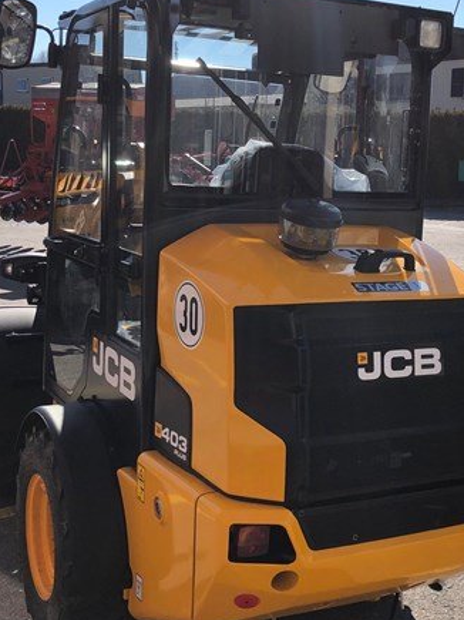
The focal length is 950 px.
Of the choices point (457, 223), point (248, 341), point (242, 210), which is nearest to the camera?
point (248, 341)

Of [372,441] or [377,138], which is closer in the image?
[372,441]

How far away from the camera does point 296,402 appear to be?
3005 millimetres

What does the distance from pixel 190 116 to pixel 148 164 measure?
236mm

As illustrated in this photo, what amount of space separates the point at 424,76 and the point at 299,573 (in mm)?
2077

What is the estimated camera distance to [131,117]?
3.49 meters

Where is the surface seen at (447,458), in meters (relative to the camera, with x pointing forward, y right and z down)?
(3.24, 0.74, 0.51)

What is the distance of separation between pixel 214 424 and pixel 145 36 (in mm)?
1382

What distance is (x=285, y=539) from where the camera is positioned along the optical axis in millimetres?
2982

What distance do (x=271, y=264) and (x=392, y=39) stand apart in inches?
49.4

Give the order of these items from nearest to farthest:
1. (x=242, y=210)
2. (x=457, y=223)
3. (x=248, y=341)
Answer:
(x=248, y=341) → (x=242, y=210) → (x=457, y=223)

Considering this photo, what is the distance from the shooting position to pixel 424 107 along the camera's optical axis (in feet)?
12.7

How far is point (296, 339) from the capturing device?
118 inches

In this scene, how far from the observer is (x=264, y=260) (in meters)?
3.14

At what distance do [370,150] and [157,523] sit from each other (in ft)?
5.66

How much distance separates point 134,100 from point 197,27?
1.14 ft

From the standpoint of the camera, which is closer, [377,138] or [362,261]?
[362,261]

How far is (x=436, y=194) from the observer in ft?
109

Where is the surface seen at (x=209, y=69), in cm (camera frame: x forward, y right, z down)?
(341, -8, -86)

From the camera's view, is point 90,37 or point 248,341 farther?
point 90,37

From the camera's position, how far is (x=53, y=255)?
4468 millimetres

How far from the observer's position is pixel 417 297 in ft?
10.4

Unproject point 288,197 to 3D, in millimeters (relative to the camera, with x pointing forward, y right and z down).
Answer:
(3574, 212, -424)
